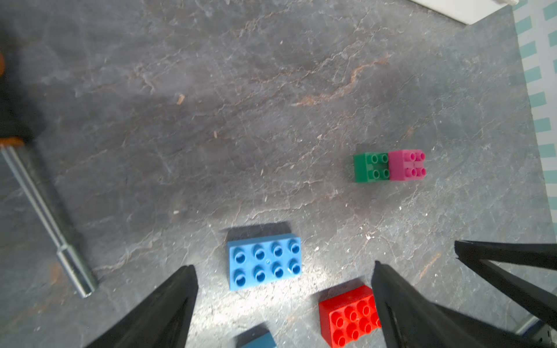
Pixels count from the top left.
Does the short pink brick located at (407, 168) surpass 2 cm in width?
Yes
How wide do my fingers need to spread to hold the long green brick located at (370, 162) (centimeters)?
About 3.9 cm
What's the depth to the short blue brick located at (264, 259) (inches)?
About 6.3 in
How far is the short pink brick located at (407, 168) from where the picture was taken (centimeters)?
About 21.2 cm
